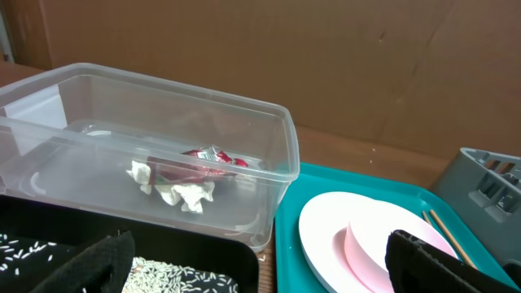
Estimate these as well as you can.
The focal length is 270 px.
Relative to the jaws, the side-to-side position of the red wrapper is 0.090m to the left.
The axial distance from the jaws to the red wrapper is 0.156m.
